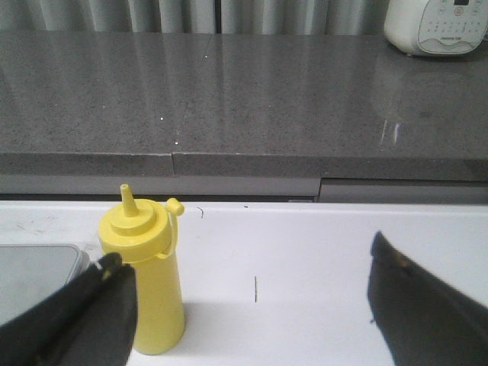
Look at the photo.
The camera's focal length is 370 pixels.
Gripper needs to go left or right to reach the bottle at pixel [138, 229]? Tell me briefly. Hmm, left.
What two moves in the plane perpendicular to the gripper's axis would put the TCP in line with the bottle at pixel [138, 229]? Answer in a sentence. It's 3.5 inches left and 3.1 inches down in the gripper's frame.
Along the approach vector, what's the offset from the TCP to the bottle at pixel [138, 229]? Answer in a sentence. I'd say 6.8 inches.
